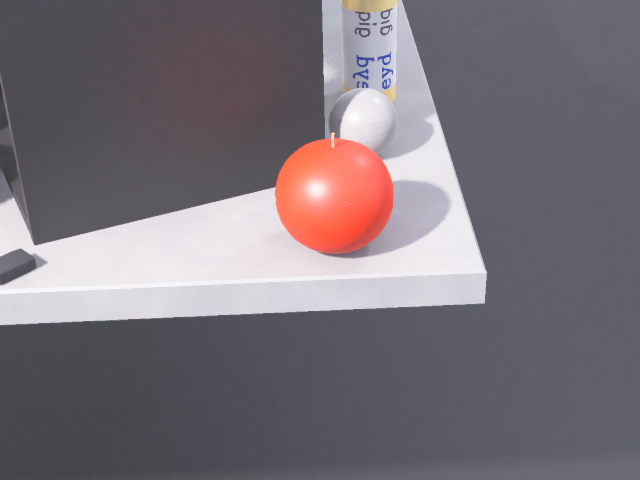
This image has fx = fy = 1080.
1. As seen in the photo, which lies farther from the camera: the ball at pixel (364, 119) or the point at (574, 324)?
(A) the ball at pixel (364, 119)
(B) the point at (574, 324)
(B)
2. Camera-to-point at (535, 96) range?
(A) 1.72 m
(B) 2.45 m
(B)
3. Under 1 m from the camera, the point at (146, 146)?
(A) Yes
(B) No
(A)
4. As seen in the photo, which lies farther from the camera: the point at (520, 405) or the point at (71, 71)?
(A) the point at (520, 405)
(B) the point at (71, 71)
(A)
5. I'd like the distance from the camera to the point at (325, 469).
(A) 1.46 m
(B) 3.92 m
(C) 2.39 m
(A)
